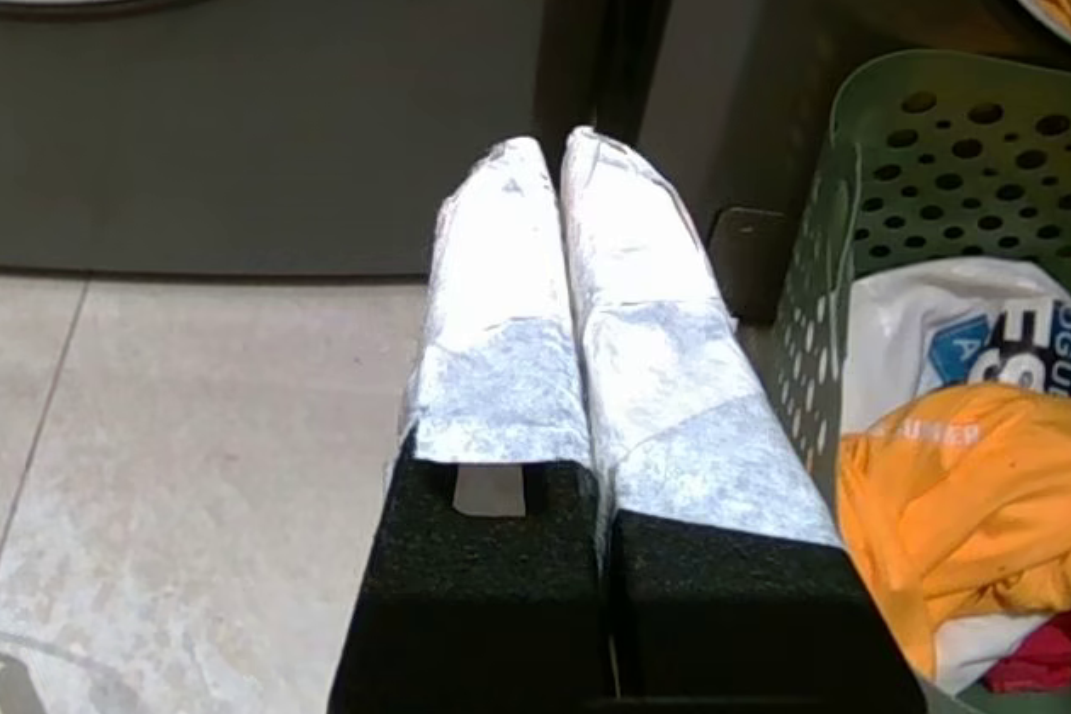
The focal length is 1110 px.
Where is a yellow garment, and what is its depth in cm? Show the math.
Pixel: (1000, 480)
Opposite edges: (999, 385), (1024, 613)
Size in the image = √((1024 - 999)² + (613 - 385)²) = 229 px
True size ≈ 13.1 cm
Distance from the camera = focal length × true size / size in the image = 1110 × 13.1 / 229 = 63.5 cm
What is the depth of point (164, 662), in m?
0.699
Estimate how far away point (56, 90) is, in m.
0.705
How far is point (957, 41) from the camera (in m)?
0.629
